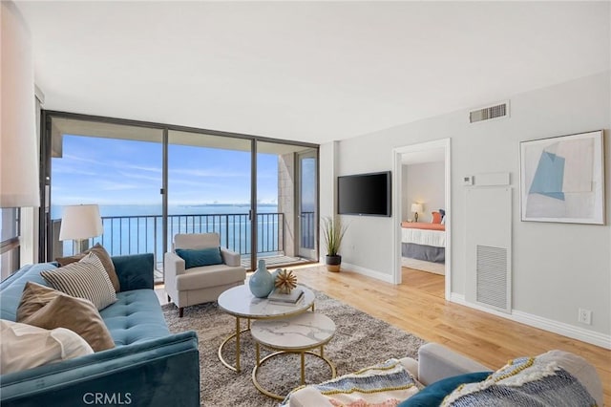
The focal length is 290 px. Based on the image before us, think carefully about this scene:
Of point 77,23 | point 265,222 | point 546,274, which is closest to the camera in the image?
point 77,23

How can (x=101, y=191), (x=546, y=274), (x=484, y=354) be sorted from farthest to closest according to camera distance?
(x=101, y=191)
(x=546, y=274)
(x=484, y=354)

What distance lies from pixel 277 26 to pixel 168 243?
3.52 meters

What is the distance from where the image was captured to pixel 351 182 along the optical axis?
5.19 m

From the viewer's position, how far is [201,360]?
2266 mm

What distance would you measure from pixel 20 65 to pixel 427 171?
9104mm

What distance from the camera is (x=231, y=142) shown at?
5.21 meters

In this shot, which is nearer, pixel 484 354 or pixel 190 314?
pixel 484 354

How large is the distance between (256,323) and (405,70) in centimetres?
239

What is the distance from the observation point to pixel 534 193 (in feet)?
9.68

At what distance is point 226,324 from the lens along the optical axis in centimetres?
295

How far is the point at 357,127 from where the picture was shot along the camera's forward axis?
458cm

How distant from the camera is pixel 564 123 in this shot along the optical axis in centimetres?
279

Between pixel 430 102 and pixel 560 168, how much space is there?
55.6 inches

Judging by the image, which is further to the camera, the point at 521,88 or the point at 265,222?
the point at 265,222

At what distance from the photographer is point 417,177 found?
891 cm

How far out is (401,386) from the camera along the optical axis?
3.83 feet

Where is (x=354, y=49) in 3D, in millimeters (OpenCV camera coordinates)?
(368, -1154, 2203)

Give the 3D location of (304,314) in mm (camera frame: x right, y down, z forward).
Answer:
(-11, 863, 2283)

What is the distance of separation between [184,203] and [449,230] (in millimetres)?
3948

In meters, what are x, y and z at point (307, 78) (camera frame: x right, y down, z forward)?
(0.02, -1.15, 2.72)

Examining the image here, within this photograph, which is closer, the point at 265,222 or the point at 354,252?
the point at 354,252

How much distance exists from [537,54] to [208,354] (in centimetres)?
351
